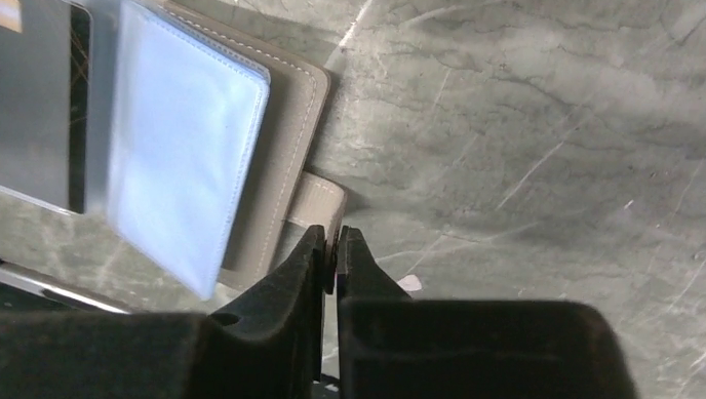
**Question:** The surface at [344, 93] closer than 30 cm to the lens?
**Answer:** yes

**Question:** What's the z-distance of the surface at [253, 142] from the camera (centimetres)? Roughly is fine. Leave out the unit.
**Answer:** 14

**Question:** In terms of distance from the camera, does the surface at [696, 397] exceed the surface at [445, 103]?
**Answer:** yes

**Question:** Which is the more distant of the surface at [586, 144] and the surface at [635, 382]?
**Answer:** surface at [635, 382]

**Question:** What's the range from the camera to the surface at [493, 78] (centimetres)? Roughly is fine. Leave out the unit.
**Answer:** 14

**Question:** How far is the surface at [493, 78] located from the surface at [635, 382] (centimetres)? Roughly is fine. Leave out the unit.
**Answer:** 15

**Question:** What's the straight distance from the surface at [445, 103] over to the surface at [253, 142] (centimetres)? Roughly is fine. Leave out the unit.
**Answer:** 6

